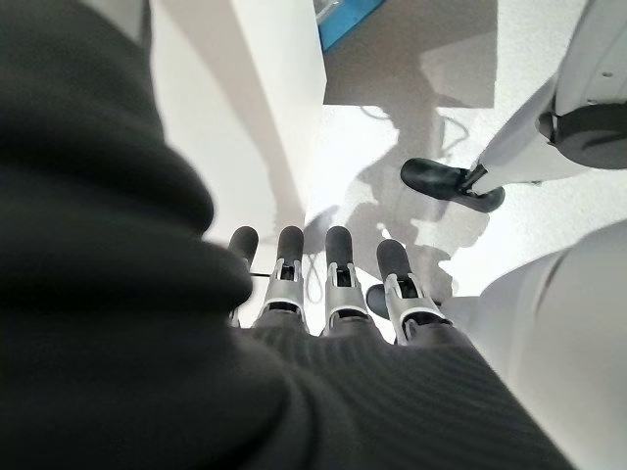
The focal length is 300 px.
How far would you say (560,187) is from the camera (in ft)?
1.886

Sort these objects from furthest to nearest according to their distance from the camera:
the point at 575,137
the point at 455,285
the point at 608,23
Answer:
1. the point at 455,285
2. the point at 575,137
3. the point at 608,23

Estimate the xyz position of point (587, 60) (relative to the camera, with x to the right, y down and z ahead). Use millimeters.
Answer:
(180, -94, 194)

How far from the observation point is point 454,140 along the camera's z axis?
2.073ft

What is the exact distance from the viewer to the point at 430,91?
667mm

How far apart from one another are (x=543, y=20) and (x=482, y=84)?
0.699 feet

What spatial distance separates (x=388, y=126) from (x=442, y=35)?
0.832 feet

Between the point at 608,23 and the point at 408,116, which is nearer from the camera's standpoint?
the point at 608,23

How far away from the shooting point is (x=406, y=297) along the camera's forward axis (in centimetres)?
9.4

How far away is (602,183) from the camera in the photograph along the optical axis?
1.865ft

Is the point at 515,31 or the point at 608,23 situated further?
the point at 515,31

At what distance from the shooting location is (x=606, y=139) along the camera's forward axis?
224mm

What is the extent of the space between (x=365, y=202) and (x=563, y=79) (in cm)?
40.7

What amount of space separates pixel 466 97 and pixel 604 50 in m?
0.528

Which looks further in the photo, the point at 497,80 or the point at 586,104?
the point at 497,80

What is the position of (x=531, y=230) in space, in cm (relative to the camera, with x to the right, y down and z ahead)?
(42.2, 2.9, 56.0)

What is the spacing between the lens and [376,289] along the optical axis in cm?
55.9

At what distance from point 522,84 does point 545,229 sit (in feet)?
1.005

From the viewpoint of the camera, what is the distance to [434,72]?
67.8 cm

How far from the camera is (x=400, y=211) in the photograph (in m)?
0.605

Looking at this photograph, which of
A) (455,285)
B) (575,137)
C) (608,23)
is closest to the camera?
(608,23)

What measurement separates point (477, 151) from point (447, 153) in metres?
0.055

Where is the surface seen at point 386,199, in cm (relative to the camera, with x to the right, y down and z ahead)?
(18.6, -3.1, 61.6)
